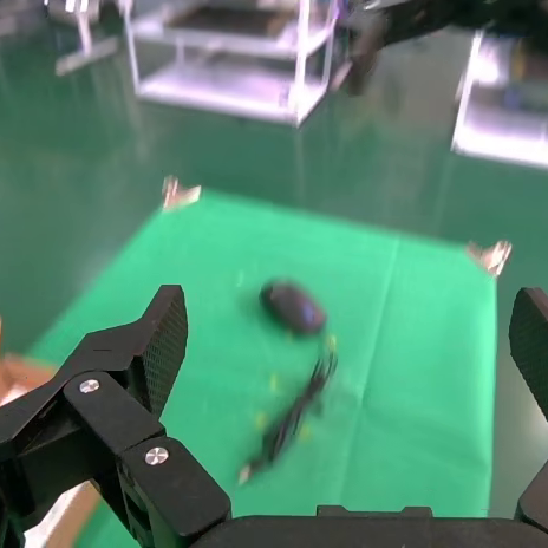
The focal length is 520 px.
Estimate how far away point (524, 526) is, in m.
0.07
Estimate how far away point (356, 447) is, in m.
0.57
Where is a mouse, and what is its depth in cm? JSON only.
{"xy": [293, 308], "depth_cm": 68.9}
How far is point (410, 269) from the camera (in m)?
0.80
